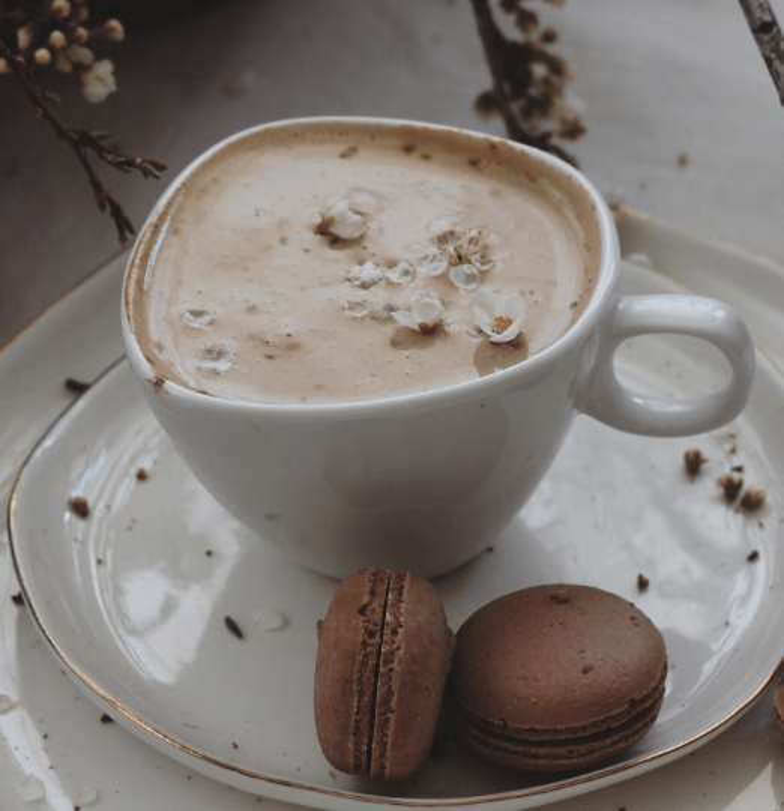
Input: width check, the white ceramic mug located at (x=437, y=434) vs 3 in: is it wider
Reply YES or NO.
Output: YES
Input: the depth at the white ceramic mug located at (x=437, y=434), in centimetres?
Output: 26.7 cm
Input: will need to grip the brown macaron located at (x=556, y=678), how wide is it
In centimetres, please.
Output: 4.3 cm
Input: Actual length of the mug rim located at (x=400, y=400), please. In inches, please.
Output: 3.7 in
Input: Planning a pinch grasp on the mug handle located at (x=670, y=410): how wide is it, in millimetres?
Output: 39 mm
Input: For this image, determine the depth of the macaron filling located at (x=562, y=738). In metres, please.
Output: 0.266 m
